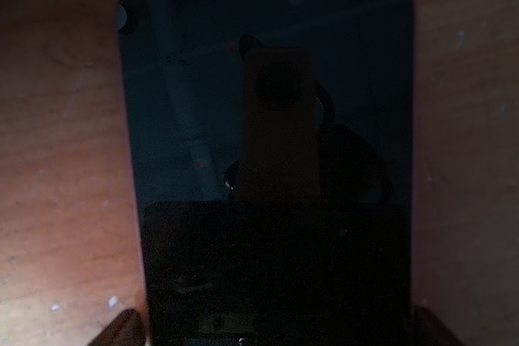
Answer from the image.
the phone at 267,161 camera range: 81 mm
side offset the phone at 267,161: 1 mm to the left
